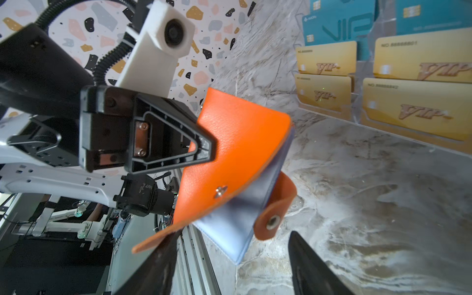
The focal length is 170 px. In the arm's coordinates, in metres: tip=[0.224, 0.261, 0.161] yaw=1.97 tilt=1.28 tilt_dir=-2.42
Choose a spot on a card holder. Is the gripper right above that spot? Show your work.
Card holder: pixel (237, 142)
Spot straight below the gripper: (244, 243)
Offset right in the image ≈ 0.019 m (measured parallel to the ground, though from here the point appears left of the landing spot)
Offset up in the image ≈ 0.048 m
Image right, in the arm's axes = (cos(yaw), sin(yaw)) = (cos(1.97), sin(1.97)) = (-0.389, 0.921)
Image up, in the arm's axes = (-sin(yaw), cos(yaw)) = (-0.921, -0.389)
Move = offset right × image right + offset up × image up = 0.019 × (-0.389, 0.921) + 0.048 × (-0.921, -0.389) = (-0.052, -0.001) m
New position = tip + move = (0.224, 0.261) + (-0.052, -0.001) = (0.172, 0.260) m
Distance to move = √((-0.052)² + (-0.001)²) = 0.052 m
Lined up (within 0.02 m)? 0.052 ≥ 0.02, so no
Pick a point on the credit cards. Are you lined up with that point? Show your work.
Credit cards: pixel (418, 112)
Spot straight below the gripper: (244, 243)
Offset right in the image ≈ 0.123 m
Offset up in the image ≈ 0.093 m
Image right, in the arm's axes = (cos(yaw), sin(yaw)) = (cos(1.97), sin(1.97)) = (-0.389, 0.921)
Image up, in the arm's axes = (-sin(yaw), cos(yaw)) = (-0.921, -0.389)
Move = offset right × image right + offset up × image up = 0.123 × (-0.389, 0.921) + 0.093 × (-0.921, -0.389) = (-0.134, 0.077) m
New position = tip + move = (0.224, 0.261) + (-0.134, 0.077) = (0.090, 0.338) m
Distance to move = √((-0.134)² + 0.077²) = 0.155 m
Lined up (within 0.02 m)? 0.155 ≥ 0.02, so no
